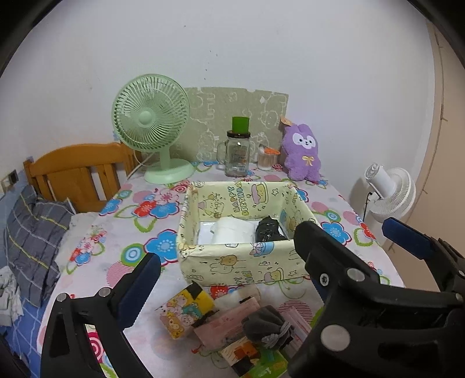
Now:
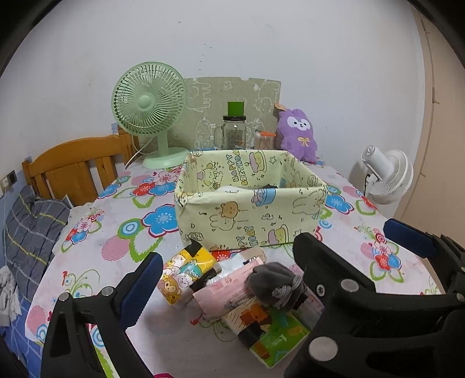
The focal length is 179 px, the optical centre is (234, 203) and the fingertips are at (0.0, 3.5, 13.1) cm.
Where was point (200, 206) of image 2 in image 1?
[201, 257]
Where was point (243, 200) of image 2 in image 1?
[242, 253]
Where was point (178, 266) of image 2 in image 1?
[181, 306]
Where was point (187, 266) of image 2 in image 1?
[189, 307]
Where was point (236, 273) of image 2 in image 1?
[232, 312]
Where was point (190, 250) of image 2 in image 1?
[191, 291]
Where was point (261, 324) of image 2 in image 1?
[251, 359]
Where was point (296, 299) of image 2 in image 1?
[282, 343]
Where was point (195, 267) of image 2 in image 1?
[196, 310]
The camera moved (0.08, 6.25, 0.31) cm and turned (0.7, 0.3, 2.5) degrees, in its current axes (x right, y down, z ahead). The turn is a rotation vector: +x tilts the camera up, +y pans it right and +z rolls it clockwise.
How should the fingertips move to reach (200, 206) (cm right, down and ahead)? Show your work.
Same point in image 1: (201, 257)
Lens distortion: small
With the camera's turn undone = (201, 257) rotated by (-0.7, -0.3, -2.5) degrees = (202, 261)
Shift in y = 261 - 206 = 55 px
Pixels from centre = 261 - 203 = 58 px
Depth = (focal length × move down - pixels from centre × move ahead) / shift = (179 × 6.25 - 58 × 0.31) / 55 = (1118.75 - 17.98) / 55 = 1100.77 / 55 = 20.0 cm
Right of the camera = (x - centre x) × depth / focal length = (200 - 234) × 20.0 / 179 = -3.8 cm
Down from the camera = (y - centre y) × depth / focal length = (206 - 203) × 20.0 / 179 = 0.3 cm
Offset = (right, down, depth) - fingertips = (-3.8, 0.3, 20.0) - (0.0, 3.5, 13.1) = (-3.8, -3.2, 6.9) cm
Is that point where the fingertips would close? no
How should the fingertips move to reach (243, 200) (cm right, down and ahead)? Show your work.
Same point in image 1: (242, 253)
Lens distortion: small
With the camera's turn undone = (242, 253) rotated by (-0.7, -0.3, -2.5) degrees = (243, 255)
Shift in y = 255 - 200 = 55 px
Pixels from centre = 255 - 203 = 52 px
Depth = (focal length × move down - pixels from centre × move ahead) / shift = (179 × 6.25 - 52 × 0.31) / 55 = (1118.75 - 16.12) / 55 = 1102.63 / 55 = 20.0 cm
Right of the camera = (x - centre x) × depth / focal length = (243 - 234) × 20.0 / 179 = 1.0 cm
Down from the camera = (y - centre y) × depth / focal length = (200 - 203) × 20.0 / 179 = -0.3 cm
Offset = (right, down, depth) - fingertips = (1.0, -0.3, 20.0) - (0.0, 3.5, 13.1) = (1.0, -3.8, 6.9) cm
Is that point where the fingertips would close? no
